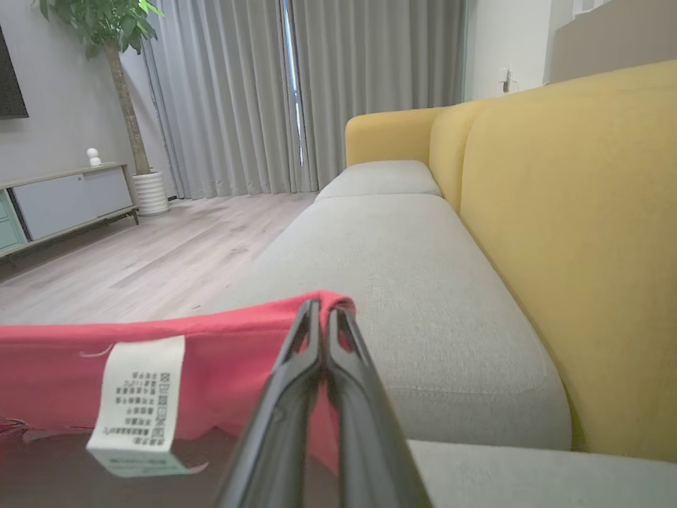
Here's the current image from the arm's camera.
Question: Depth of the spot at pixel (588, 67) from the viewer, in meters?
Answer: 1.064m.

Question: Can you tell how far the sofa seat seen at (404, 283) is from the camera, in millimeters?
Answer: 597mm.

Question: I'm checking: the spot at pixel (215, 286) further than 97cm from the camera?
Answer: Yes.

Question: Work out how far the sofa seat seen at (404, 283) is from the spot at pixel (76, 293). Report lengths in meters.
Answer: 1.682m.

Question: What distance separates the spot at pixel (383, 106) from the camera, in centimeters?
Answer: 324.3cm.

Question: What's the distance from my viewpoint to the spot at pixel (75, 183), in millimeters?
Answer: 2214mm.

